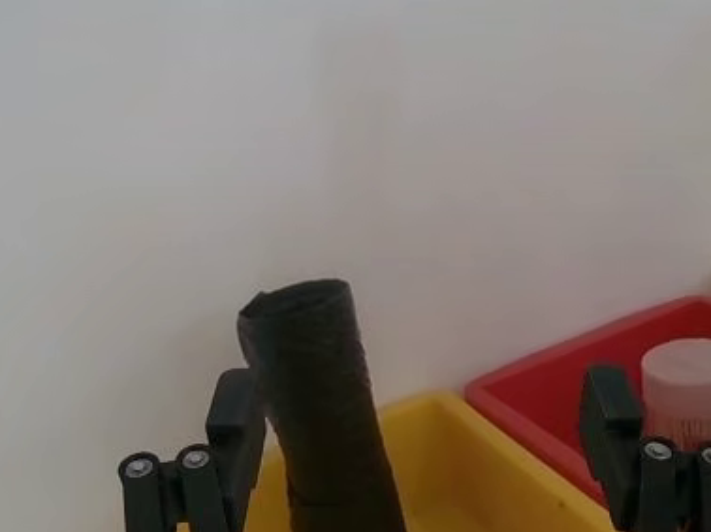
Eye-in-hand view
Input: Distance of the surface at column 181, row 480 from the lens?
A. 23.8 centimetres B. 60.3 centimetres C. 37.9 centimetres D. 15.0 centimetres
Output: D. 15.0 centimetres
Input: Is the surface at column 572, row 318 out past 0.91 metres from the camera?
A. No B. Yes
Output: A. No
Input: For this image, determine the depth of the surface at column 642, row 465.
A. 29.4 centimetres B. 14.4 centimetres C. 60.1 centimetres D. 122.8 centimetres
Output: B. 14.4 centimetres
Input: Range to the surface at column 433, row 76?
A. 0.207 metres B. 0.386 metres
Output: B. 0.386 metres
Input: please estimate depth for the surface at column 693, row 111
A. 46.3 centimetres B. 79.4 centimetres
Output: A. 46.3 centimetres
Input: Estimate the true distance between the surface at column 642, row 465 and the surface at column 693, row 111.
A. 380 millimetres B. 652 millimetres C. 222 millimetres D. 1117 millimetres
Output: A. 380 millimetres
